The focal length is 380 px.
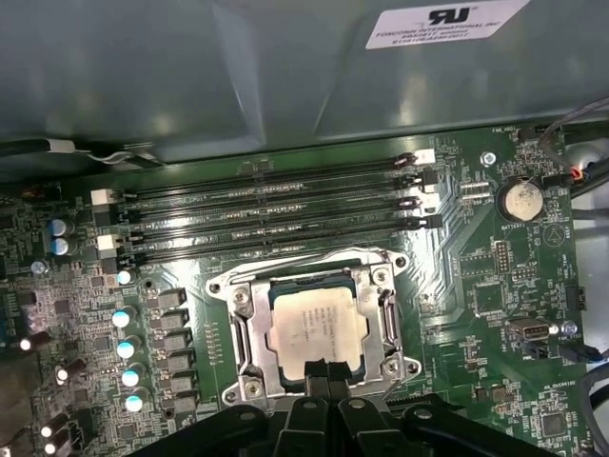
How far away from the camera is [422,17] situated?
7.5 cm

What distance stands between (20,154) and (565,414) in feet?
0.931

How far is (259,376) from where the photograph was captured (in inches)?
7.37

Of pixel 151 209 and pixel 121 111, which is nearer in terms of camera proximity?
pixel 121 111

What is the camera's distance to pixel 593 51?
108mm

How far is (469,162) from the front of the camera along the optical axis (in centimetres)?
19.5

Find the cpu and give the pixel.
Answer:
(318, 327)

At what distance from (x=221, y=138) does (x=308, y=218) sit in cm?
5.7

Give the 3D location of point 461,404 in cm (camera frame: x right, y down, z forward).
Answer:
(8.4, 9.2, 20.0)

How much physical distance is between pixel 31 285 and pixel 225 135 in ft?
0.401

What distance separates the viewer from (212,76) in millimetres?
98

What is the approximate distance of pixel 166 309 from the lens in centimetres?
18.6

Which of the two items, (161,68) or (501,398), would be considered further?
(501,398)

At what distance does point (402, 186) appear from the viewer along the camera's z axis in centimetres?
18.9

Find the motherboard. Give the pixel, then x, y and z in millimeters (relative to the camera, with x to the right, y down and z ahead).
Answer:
(495, 287), at (101, 29, 199)

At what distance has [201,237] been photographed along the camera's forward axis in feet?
0.611

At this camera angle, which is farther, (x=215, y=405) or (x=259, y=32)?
(x=215, y=405)

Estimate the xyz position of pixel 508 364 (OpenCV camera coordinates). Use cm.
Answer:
(11.0, 7.1, 20.1)

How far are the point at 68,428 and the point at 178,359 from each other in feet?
0.199
